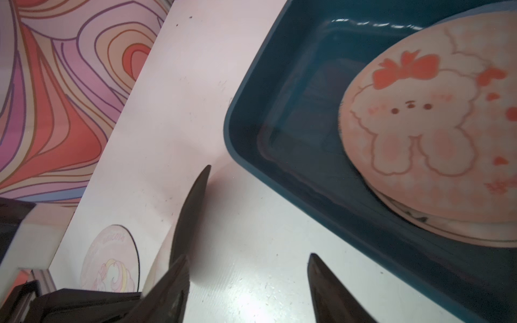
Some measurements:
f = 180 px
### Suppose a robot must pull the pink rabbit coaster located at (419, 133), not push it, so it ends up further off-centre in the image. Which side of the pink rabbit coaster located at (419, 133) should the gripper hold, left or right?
Right.

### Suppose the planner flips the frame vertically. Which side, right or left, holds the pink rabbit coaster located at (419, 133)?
Right.

